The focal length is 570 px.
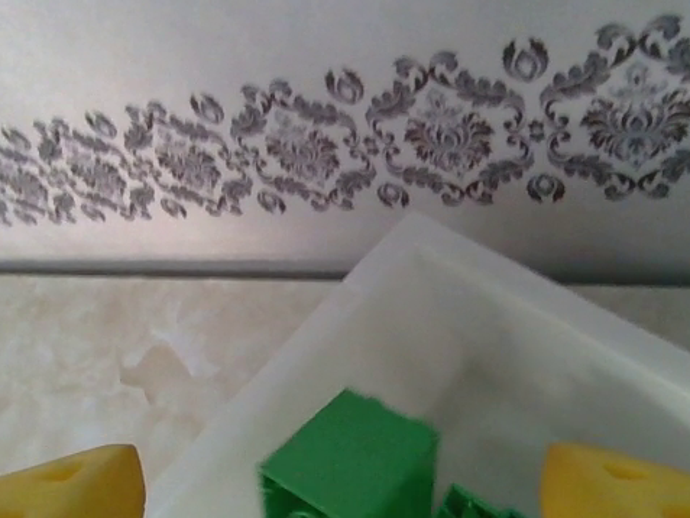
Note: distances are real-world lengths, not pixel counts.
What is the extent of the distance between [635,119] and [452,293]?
0.078 metres

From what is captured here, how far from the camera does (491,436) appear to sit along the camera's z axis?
203 mm

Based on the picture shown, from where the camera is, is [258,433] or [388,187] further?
[388,187]

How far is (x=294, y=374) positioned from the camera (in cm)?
16.0

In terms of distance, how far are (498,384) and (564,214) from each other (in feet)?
0.225

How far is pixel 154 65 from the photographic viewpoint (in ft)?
0.688

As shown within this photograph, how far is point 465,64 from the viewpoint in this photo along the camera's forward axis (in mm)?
175

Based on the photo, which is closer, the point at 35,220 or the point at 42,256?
the point at 35,220

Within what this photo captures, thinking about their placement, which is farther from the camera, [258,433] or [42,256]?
[42,256]

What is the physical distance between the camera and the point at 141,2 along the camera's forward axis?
0.186 m

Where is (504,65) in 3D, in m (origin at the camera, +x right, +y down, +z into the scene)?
(0.048, -0.058, 0.171)

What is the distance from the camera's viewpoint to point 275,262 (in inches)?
11.72

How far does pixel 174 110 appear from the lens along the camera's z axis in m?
0.227

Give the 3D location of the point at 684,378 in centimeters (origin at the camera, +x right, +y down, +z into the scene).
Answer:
(7.2, 2.5, 12.1)

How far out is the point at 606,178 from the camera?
7.73 inches

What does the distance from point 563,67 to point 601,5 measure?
0.83 inches

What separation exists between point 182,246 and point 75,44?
12.9cm

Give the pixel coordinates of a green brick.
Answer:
[346, 476]
